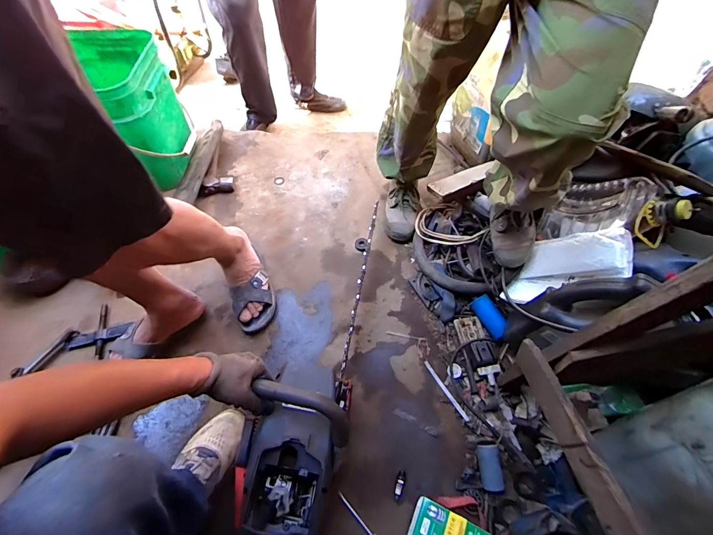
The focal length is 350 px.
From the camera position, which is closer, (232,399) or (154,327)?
(232,399)

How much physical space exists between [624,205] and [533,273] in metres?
0.200

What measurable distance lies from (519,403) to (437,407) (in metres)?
0.153

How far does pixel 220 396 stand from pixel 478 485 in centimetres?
45.4

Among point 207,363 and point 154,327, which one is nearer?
point 207,363

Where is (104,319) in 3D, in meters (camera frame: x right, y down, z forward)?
(-0.563, 0.116, 0.775)

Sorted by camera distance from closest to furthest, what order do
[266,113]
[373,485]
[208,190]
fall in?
[373,485] → [208,190] → [266,113]

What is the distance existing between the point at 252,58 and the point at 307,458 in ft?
3.647

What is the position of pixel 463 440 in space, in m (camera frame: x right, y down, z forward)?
(0.199, 0.323, 0.648)

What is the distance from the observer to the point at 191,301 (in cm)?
76.2

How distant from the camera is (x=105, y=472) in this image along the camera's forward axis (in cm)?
26.3

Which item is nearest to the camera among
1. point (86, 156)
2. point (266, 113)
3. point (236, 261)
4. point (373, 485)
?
point (86, 156)

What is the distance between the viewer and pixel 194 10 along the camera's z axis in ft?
5.118

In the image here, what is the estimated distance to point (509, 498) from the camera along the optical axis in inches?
22.72

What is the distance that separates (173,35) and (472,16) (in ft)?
4.918

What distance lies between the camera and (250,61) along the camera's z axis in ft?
3.523

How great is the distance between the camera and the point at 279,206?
1005mm

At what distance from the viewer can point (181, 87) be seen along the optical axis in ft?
5.007

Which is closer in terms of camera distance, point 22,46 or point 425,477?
point 22,46

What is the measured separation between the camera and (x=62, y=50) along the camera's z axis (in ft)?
1.012

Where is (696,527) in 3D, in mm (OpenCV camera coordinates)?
(372, 284, 381)

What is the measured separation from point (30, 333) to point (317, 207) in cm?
72.4

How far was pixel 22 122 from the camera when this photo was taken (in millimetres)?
262
